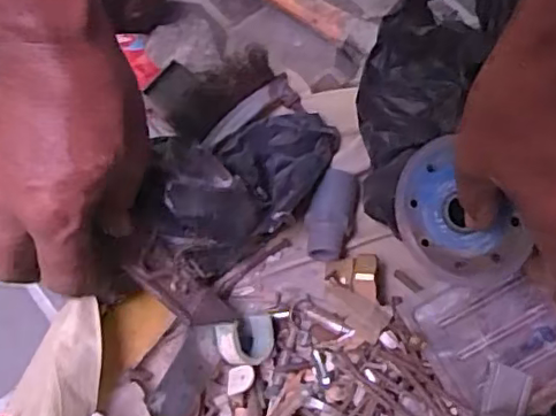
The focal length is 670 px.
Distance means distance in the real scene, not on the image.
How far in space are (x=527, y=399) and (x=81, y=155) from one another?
1.004 ft

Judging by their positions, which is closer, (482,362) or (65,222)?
(65,222)

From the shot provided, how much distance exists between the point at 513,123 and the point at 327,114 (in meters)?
0.22

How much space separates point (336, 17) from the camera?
0.55 meters

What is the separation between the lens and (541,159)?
0.980 feet

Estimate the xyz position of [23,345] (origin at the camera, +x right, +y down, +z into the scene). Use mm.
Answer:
(-181, 99, 496)

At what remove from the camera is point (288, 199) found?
1.512 feet

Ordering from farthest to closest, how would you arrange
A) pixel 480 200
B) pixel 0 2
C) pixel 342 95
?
pixel 342 95 → pixel 480 200 → pixel 0 2

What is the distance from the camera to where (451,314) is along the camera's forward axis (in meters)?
0.43

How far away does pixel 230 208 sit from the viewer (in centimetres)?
42.4

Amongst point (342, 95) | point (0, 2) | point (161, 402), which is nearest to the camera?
point (0, 2)

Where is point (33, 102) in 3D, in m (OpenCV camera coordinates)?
(-0.111, -0.048, 0.317)

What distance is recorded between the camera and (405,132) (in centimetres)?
44.9

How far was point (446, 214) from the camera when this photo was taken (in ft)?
1.36

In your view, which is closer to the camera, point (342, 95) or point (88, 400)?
point (88, 400)

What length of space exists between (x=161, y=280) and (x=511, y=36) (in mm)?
251

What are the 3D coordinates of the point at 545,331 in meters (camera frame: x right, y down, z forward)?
(0.175, 0.081, 0.424)

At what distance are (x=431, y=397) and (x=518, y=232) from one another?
0.406 ft

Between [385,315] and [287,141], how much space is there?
0.14 m

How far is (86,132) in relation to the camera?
1.051 feet

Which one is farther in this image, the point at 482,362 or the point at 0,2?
the point at 482,362

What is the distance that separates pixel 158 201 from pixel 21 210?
0.374 feet

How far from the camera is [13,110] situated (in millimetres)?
321
